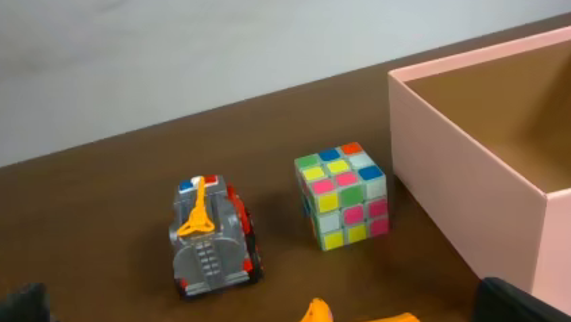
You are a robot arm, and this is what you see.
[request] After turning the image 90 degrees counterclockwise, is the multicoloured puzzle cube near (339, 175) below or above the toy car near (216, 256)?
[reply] above
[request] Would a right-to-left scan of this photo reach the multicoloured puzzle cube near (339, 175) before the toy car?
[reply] yes
